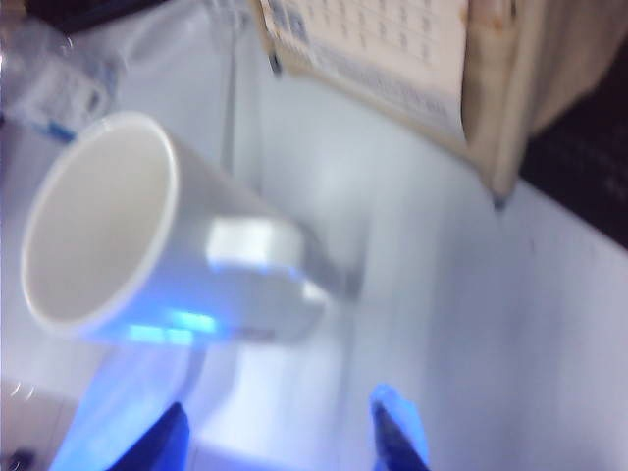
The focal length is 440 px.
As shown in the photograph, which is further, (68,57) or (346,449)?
(68,57)

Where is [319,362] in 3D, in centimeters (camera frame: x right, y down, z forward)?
(0.0, 6.7, 23.2)

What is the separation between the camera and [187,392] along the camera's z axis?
26.8 cm

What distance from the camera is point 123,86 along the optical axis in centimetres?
41.5

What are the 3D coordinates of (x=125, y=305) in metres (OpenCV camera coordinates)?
(-0.062, 0.023, 0.143)

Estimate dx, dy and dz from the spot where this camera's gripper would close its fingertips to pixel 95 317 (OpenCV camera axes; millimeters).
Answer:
(-65, -10, 52)

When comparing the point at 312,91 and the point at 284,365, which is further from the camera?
the point at 312,91

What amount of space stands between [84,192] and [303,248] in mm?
100

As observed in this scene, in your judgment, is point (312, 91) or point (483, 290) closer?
point (483, 290)

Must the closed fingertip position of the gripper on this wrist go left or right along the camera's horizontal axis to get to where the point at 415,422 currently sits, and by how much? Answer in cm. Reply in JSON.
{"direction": "right", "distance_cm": 5.2}

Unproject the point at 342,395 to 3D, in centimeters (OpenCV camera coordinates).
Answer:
(1.1, 8.0, 22.0)

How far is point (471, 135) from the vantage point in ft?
0.649

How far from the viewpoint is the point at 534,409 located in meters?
0.180

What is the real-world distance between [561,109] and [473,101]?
0.115 feet

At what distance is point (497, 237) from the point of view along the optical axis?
0.686ft

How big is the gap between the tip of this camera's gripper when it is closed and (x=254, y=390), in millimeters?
160

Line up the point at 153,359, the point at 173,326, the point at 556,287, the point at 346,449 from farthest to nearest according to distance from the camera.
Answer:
1. the point at 153,359
2. the point at 346,449
3. the point at 556,287
4. the point at 173,326

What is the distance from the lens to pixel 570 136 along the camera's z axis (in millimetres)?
206

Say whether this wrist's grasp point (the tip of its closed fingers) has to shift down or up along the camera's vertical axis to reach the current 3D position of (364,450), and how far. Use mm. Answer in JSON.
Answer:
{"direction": "down", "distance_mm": 63}

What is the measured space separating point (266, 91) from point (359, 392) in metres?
0.213

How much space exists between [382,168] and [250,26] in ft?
0.599

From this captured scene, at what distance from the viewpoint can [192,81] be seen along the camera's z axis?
14.38 inches

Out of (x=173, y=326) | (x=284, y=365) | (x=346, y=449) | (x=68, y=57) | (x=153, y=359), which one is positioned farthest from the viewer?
(x=68, y=57)

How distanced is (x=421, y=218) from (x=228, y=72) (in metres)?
0.206

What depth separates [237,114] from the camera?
0.326 m

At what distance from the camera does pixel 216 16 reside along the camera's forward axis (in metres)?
0.375

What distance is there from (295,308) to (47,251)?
0.116 metres
